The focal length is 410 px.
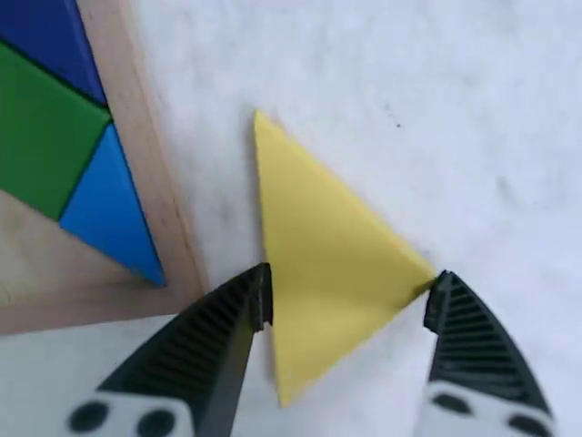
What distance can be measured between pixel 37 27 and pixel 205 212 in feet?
0.20

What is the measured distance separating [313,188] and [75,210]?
0.216ft

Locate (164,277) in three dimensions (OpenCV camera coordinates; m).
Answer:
(-0.040, 0.017, 0.120)

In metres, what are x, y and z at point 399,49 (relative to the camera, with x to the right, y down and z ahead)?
(0.024, -0.041, 0.101)

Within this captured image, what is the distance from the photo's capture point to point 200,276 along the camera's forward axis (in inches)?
4.78

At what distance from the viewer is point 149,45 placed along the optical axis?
0.348ft

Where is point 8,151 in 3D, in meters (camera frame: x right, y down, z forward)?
(-0.079, -0.018, 0.110)

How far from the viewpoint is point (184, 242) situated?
116 mm

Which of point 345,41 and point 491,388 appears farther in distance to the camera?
point 345,41

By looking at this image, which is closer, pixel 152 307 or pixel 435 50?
pixel 435 50

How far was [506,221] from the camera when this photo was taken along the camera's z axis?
113mm

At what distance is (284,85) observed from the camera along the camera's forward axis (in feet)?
0.35

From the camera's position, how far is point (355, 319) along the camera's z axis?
122 mm

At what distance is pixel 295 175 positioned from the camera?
0.362 feet

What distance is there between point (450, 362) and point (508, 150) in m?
0.06

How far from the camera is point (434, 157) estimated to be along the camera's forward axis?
10.9 centimetres

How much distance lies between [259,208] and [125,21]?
58mm

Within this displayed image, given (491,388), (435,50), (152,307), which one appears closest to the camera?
(491,388)

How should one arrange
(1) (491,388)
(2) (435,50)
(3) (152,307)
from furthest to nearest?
(3) (152,307)
(2) (435,50)
(1) (491,388)

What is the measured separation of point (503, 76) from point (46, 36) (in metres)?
0.11

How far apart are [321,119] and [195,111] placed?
0.03 meters

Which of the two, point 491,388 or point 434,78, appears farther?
point 434,78

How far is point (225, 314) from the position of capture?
102mm
